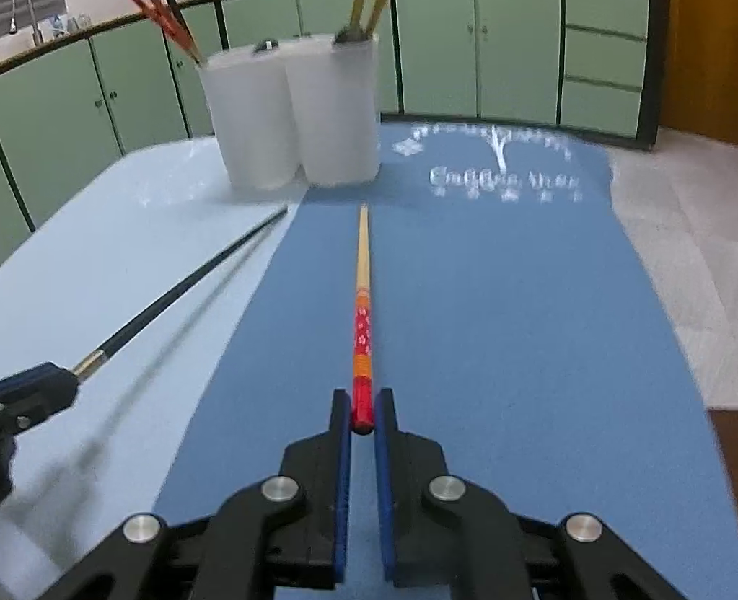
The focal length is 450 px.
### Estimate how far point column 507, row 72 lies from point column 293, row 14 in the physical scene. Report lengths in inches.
41.0 inches

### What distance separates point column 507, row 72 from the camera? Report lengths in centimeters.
167.3 centimeters

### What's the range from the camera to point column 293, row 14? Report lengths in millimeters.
1785 millimeters

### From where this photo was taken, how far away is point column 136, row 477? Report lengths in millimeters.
171 millimeters

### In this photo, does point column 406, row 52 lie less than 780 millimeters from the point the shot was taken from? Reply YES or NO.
NO

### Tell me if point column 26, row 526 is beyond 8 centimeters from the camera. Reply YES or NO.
YES

